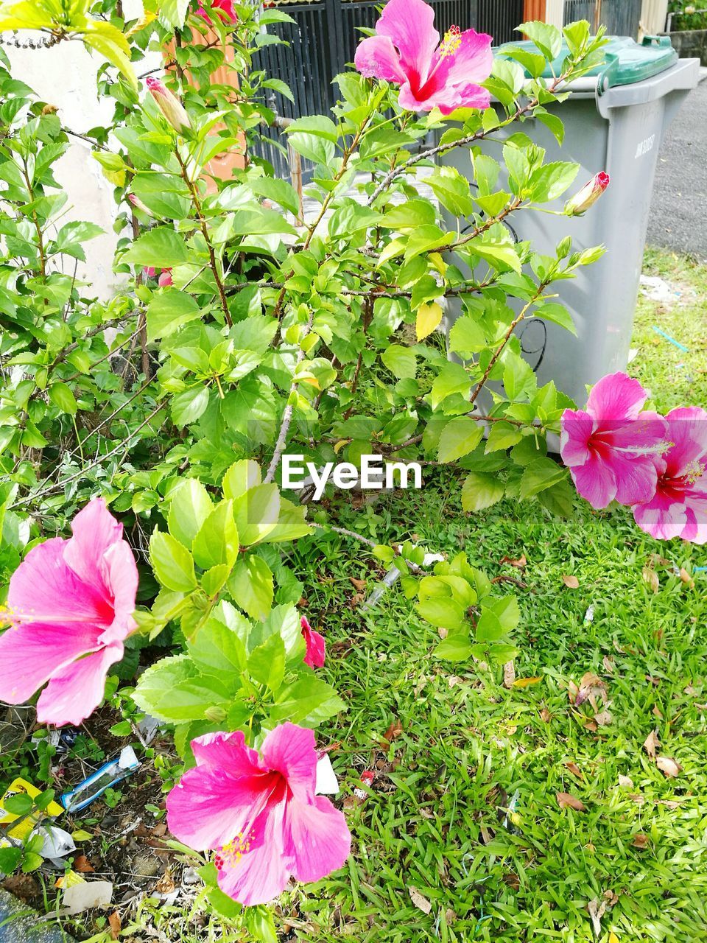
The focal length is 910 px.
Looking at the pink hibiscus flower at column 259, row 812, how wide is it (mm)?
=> 112 mm
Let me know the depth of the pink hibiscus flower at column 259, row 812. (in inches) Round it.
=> 27 in
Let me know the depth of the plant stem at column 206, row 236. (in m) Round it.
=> 0.84 m
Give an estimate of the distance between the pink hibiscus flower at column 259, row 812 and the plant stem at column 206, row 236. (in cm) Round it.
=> 50 cm
